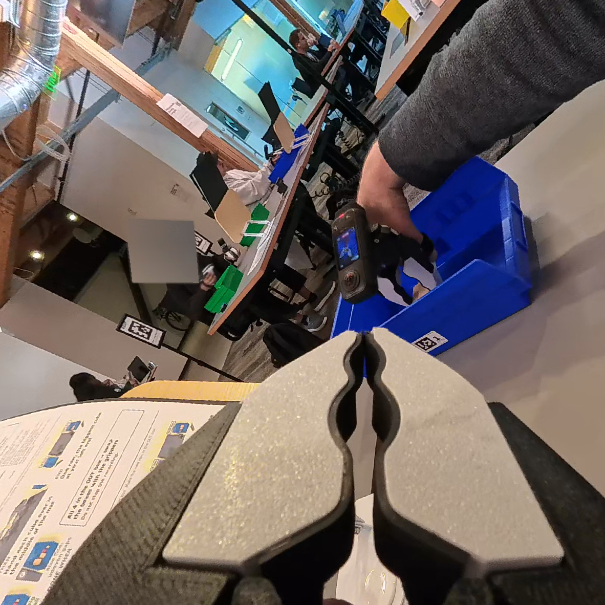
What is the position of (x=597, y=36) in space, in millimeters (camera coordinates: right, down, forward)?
(232, -200, 322)

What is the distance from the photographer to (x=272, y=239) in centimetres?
262.0

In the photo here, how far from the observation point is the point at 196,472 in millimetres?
77

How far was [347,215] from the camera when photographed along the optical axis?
20.10 inches

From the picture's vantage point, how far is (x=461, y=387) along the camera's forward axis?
0.303 ft

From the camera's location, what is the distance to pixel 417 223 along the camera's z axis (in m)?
0.636

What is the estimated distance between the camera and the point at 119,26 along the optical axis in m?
4.515

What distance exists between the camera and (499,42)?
366 mm

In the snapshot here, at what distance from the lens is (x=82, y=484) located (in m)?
0.422

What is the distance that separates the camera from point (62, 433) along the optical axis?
1.605ft
